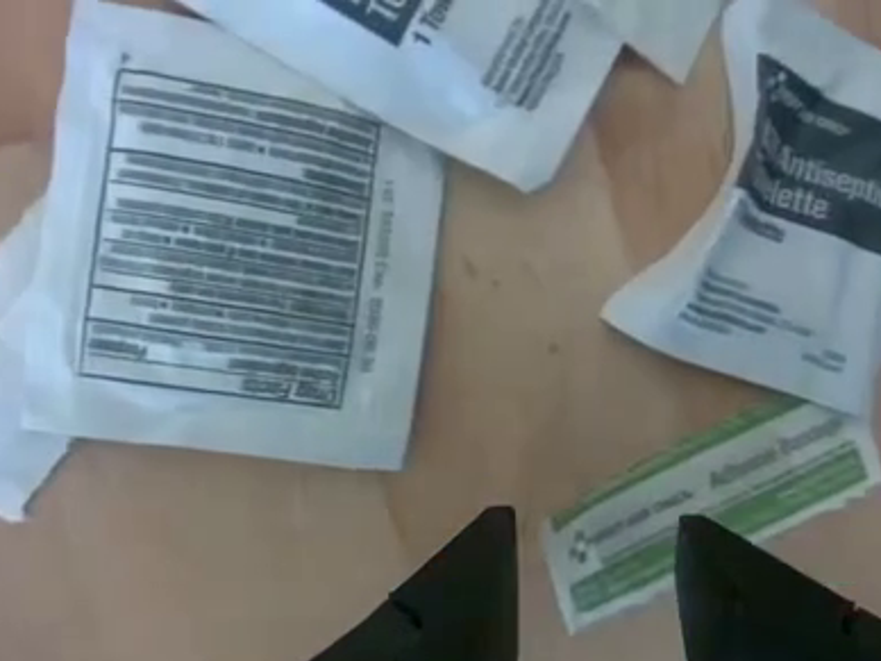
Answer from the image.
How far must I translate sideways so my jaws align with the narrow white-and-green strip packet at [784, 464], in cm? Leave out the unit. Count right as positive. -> 3.1
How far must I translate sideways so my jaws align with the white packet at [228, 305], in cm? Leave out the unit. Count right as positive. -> -5.3
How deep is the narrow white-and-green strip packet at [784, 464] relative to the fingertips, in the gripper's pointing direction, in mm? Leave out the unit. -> 16
